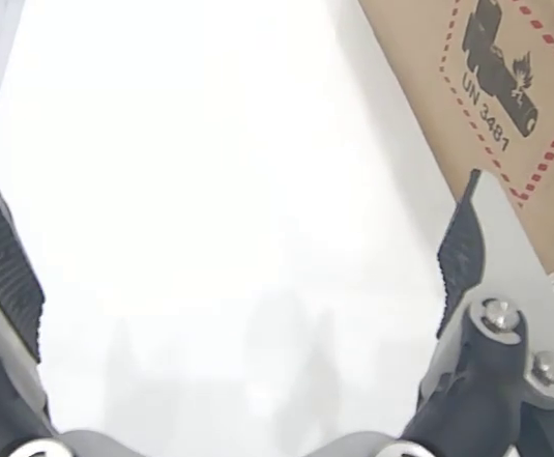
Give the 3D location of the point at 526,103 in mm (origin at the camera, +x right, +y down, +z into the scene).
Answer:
(104, -53, 211)

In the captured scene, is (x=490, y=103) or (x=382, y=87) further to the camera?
(x=382, y=87)

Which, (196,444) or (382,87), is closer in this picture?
(196,444)

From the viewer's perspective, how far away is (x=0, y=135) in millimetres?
370

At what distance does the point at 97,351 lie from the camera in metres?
0.290

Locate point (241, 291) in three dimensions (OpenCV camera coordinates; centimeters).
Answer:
(-2.1, 3.7, 30.1)

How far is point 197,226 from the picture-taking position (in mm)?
323

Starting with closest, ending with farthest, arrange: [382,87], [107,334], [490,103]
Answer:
1. [490,103]
2. [107,334]
3. [382,87]

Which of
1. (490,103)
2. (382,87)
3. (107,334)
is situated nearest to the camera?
(490,103)

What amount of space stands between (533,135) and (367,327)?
0.132m

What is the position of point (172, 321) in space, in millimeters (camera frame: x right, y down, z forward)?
(-61, 54, 296)

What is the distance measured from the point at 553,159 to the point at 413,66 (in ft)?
0.458

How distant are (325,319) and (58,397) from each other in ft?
0.510

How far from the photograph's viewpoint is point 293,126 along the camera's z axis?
352 millimetres

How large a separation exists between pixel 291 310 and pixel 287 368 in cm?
3.2

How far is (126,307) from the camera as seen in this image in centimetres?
30.1

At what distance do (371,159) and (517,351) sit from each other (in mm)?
259

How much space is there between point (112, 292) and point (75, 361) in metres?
0.044

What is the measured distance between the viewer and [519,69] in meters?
0.208

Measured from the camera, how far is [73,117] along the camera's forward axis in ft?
1.222

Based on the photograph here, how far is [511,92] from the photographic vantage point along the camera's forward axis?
0.723 feet

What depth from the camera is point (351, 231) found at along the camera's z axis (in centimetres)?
31.5
